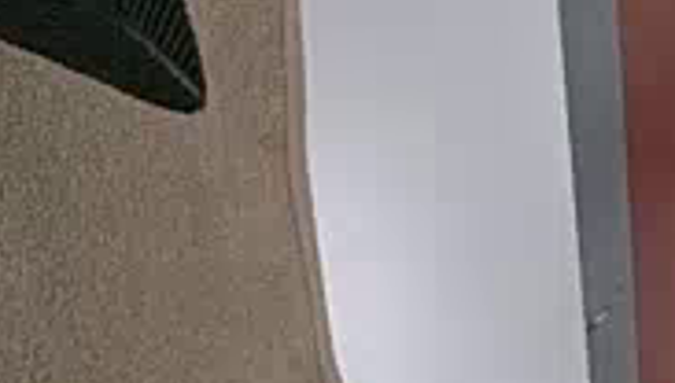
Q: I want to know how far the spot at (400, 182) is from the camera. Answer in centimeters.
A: around 40.6 centimeters
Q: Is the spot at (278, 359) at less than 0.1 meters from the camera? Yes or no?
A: no
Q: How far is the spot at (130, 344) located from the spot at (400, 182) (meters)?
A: around 0.155 meters
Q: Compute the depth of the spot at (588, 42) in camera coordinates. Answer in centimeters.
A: around 206.3 centimeters
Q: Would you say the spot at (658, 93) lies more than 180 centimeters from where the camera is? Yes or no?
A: yes
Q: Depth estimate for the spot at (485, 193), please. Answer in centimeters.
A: around 45.3 centimeters
